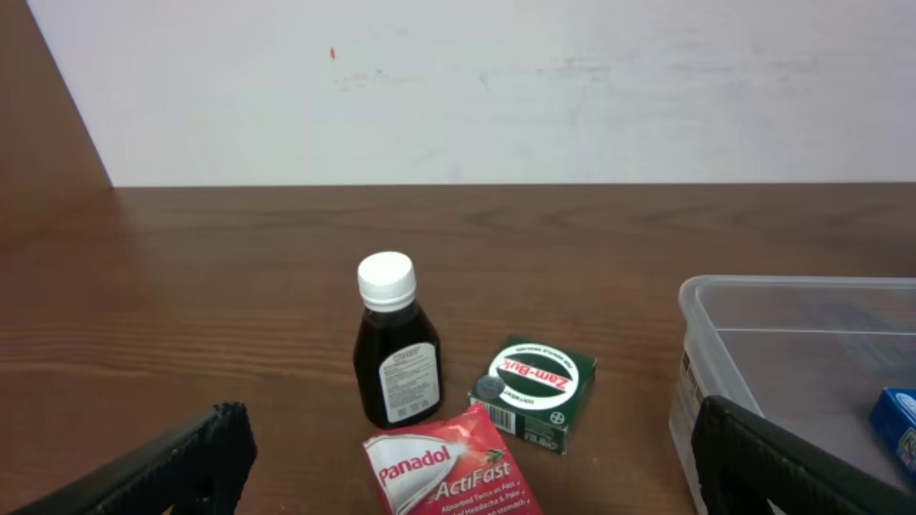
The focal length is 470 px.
Suppose the blue packet at 892,417 gets bumped rightward in the photo. Does that move it toward the centre? No.
If rows were numbered upward starting from the bottom edge, which of the blue packet at 892,417 or the white cap at 387,269 would be in a lower-numbered row? The blue packet.
If the white cap at 387,269 were moved slightly rightward in the frame, would it get farther from the blue packet at 892,417 in the image? No.
Turn the image a quarter turn anticlockwise: which of the blue packet at 892,417 or the white cap at 387,269 is then nearer the left-hand edge? The white cap.
